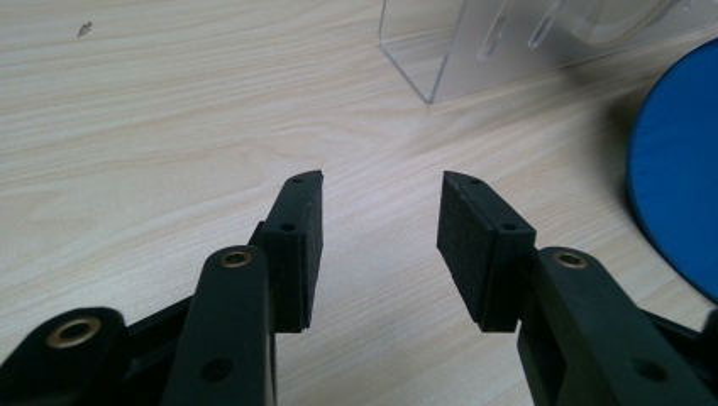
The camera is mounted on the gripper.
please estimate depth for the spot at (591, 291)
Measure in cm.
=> The spot at (591, 291) has a depth from the camera of 6.4 cm.
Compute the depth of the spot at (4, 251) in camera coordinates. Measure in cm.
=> Looking through the camera, the spot at (4, 251) is about 14.5 cm away.
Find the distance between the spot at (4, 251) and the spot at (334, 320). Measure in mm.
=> The actual distance between the spot at (4, 251) and the spot at (334, 320) is close to 134 mm.
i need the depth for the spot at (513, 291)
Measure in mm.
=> The distance from the camera to the spot at (513, 291) is 82 mm.
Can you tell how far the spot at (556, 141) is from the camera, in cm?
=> The camera sees the spot at (556, 141) at a depth of 21.8 cm.
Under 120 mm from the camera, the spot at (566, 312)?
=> yes
